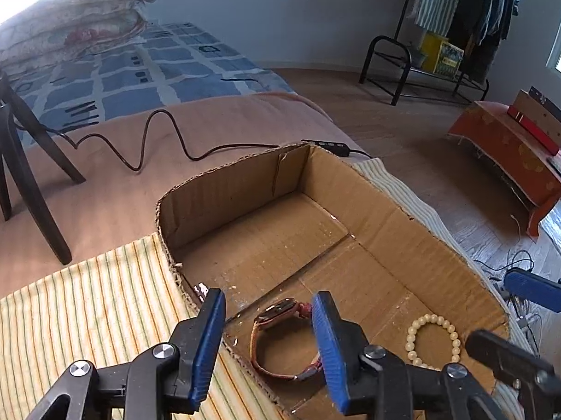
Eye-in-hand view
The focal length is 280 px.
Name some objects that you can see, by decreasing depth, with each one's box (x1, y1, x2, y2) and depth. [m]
1. yellow box: [421, 32, 464, 77]; 1.456 m
2. red strap wristwatch: [250, 298, 322, 381]; 0.192 m
3. cream bead bracelet: [405, 314, 461, 371]; 0.190 m

